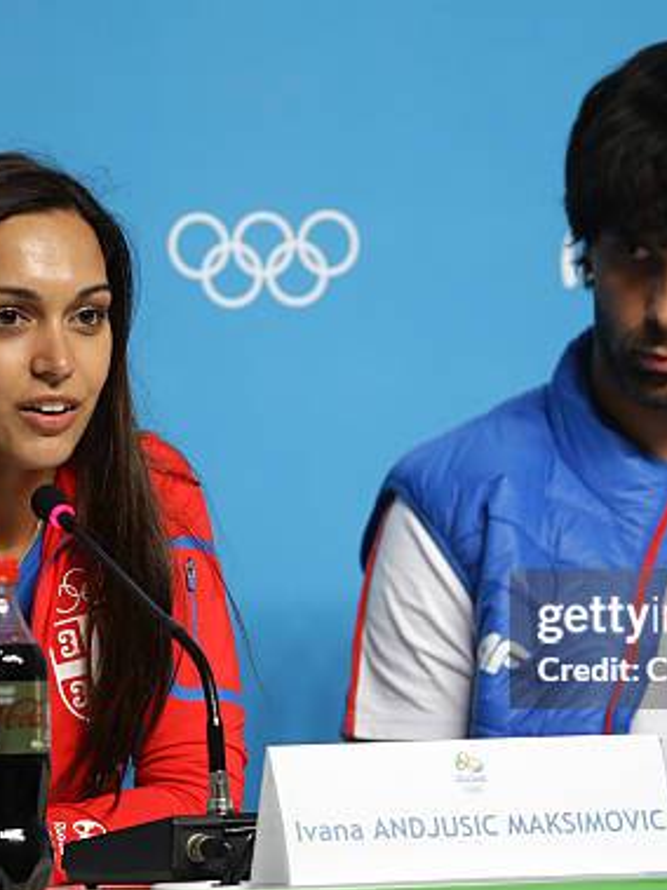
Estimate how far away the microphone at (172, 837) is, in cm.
791.2
